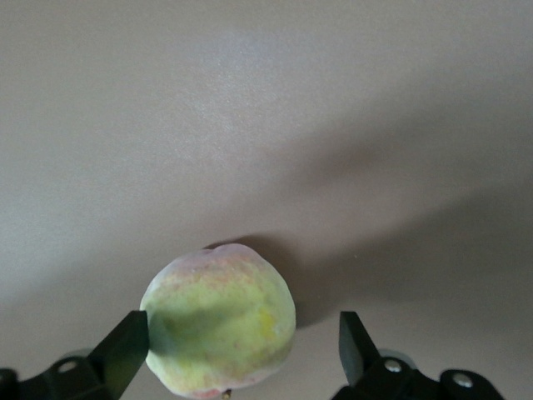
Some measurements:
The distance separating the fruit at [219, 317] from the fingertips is 2.6 centimeters.
